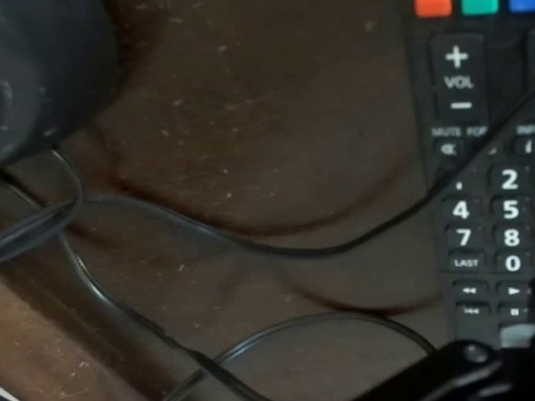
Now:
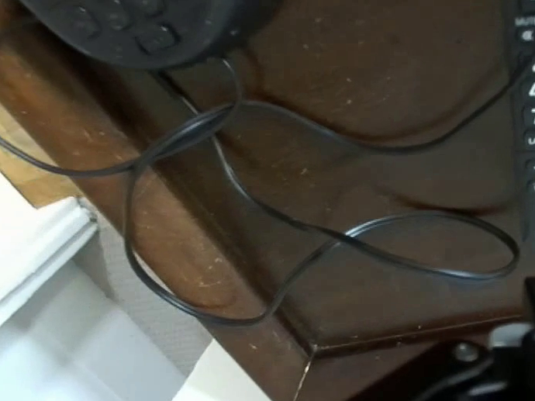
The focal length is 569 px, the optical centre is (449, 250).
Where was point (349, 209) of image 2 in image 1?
[241, 310]
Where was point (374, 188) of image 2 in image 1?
[272, 286]
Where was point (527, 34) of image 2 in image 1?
[448, 148]
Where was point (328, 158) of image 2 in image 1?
[211, 254]
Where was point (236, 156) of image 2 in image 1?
[94, 249]
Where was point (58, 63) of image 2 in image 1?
out of view
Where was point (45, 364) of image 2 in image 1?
out of view
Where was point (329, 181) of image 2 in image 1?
[215, 278]
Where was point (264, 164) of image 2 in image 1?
[131, 258]
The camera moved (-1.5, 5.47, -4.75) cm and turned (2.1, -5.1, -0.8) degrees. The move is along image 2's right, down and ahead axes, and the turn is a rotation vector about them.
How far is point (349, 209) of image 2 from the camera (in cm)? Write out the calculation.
Same point in image 1: (241, 310)
Lens distortion: small
With the camera's turn undone = (241, 310) rotated by (-2.1, 5.1, 0.8) degrees = (295, 327)
Parallax in y = 327 - 209 = 118 px
Pixels from centre = 327 - 250 = 77 px
Depth = (focal length * move down - pixels from centre * move ahead) / parallax = (569 * 5.47 - 77 * (-4.75)) / 118 = (3112.43 - (-365.75)) / 118 = 3478.18 / 118 = 29.5 cm
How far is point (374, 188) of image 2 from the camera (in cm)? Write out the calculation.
Same point in image 1: (272, 286)
Lens distortion: small
With the camera's turn undone = (272, 286) rotated by (-2.1, 5.1, 0.8) degrees = (325, 304)
Parallax in y = 304 - 188 = 116 px
Pixels from centre = 304 - 250 = 54 px
Depth = (focal length * move down - pixels from centre * move ahead) / parallax = (569 * 5.47 - 54 * (-4.75)) / 116 = (3112.43 - (-256.5)) / 116 = 3368.93 / 116 = 29.0 cm
